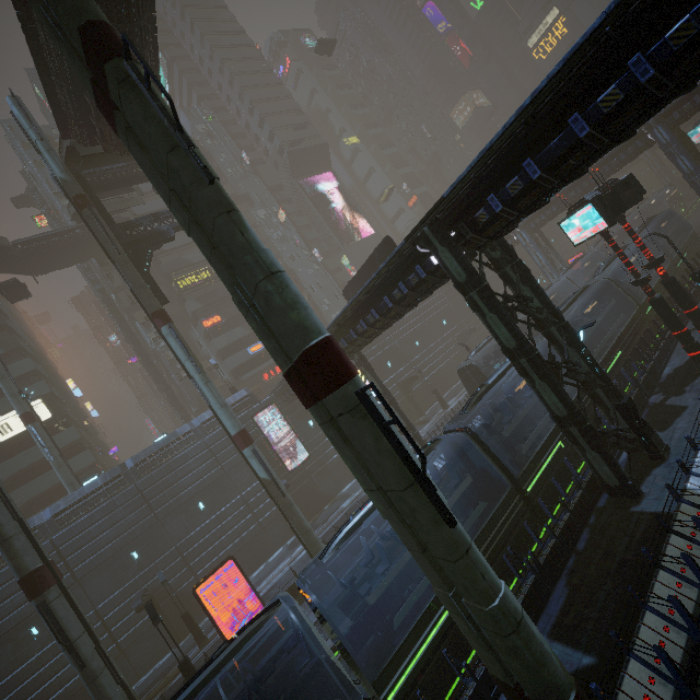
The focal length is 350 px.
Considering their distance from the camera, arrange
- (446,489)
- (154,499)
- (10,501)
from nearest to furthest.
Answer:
(446,489)
(10,501)
(154,499)

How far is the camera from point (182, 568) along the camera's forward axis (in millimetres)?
27938

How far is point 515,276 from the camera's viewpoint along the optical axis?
14.0 metres

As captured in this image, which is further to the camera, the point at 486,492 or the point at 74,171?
the point at 74,171

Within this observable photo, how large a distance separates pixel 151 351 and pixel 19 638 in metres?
29.6

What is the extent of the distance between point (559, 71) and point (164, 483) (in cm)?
3430

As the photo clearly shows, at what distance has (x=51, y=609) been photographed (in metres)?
15.4

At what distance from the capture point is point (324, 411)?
8461 mm

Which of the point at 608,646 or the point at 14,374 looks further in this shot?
the point at 14,374

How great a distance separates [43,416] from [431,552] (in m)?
44.2

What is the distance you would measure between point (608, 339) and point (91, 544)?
126 feet

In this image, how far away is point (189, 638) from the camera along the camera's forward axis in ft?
85.3

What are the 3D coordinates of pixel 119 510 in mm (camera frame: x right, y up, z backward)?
(-18152, -12633, -27594)

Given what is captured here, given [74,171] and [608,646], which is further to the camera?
[74,171]

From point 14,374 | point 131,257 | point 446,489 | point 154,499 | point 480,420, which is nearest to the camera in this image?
point 446,489

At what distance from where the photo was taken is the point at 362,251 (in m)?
61.6

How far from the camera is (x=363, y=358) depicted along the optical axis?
25344 mm

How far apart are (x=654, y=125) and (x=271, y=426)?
43457 mm

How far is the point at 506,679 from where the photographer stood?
8156 millimetres

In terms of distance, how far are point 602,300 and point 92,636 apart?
108ft

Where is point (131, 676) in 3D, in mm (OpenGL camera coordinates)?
(-15537, -23247, -24922)

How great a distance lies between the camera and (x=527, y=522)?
12484 mm

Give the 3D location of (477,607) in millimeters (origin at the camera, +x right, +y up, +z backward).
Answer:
(2709, -5476, -7441)
